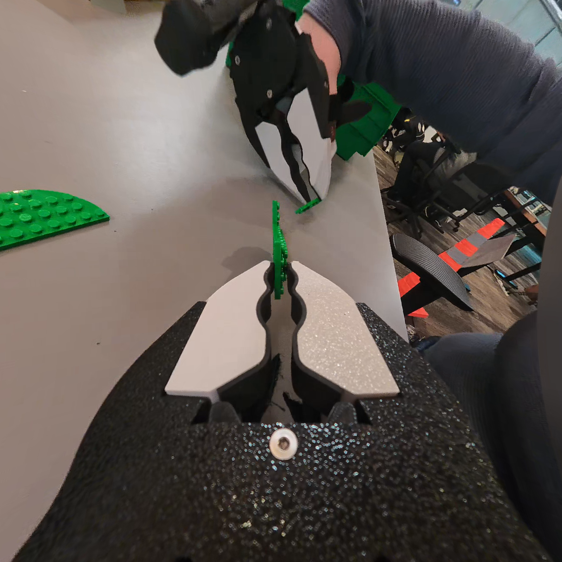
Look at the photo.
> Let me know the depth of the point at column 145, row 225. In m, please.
0.167 m.
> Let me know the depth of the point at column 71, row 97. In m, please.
0.191 m.
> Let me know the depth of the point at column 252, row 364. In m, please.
0.071 m.
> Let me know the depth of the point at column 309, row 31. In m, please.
0.208 m.
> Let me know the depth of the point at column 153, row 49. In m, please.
0.297 m.
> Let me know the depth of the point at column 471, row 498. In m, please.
0.045 m.
